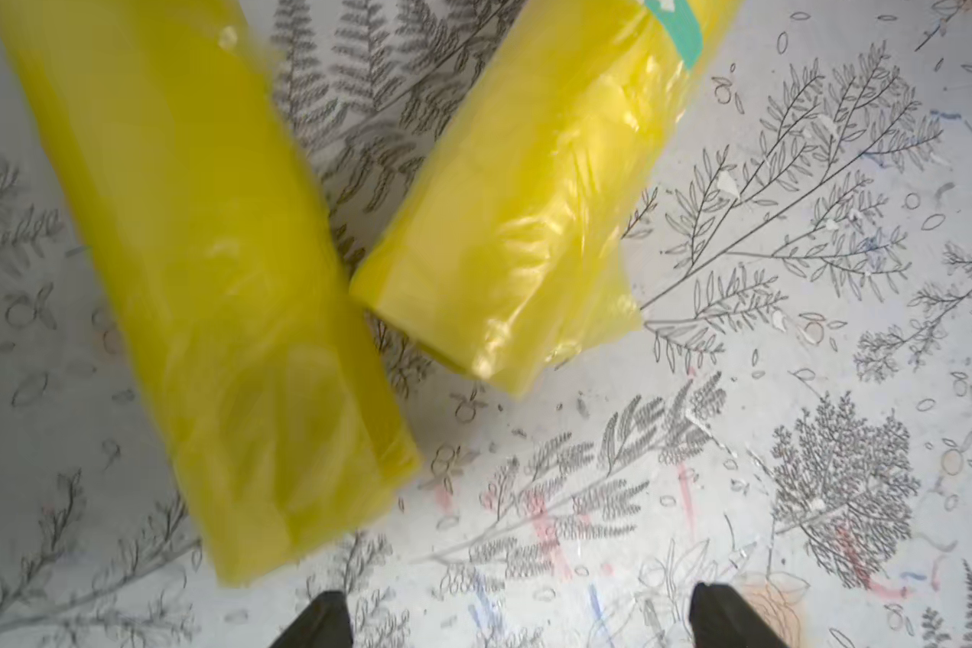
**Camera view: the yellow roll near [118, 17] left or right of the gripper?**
That's left.

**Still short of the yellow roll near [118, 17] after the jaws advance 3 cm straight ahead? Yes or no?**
Yes.

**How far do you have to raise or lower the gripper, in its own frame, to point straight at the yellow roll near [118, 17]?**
About 9.1 cm up.

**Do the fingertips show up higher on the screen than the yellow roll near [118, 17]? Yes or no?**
No.

